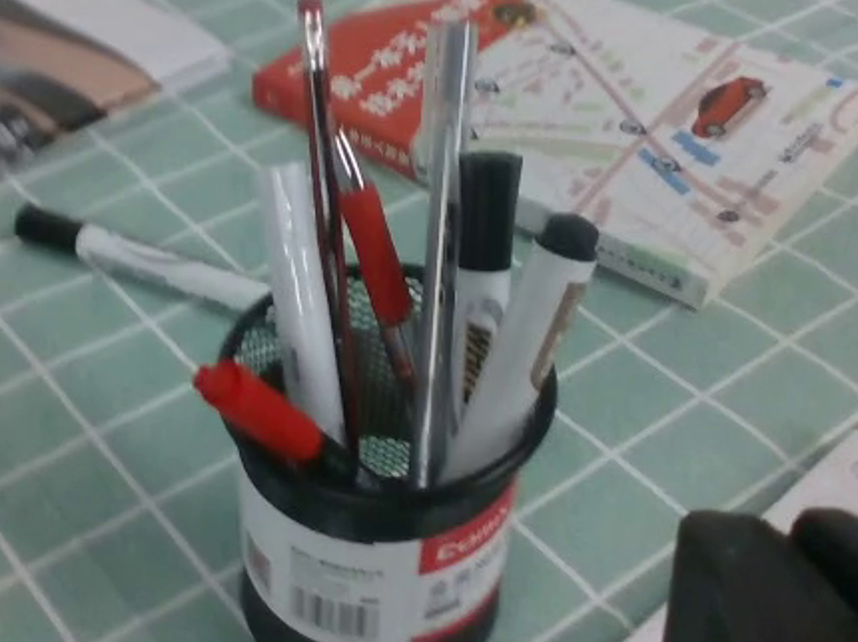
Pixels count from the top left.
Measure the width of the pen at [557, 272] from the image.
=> 0.5 inches
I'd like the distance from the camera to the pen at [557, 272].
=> 10.2 inches
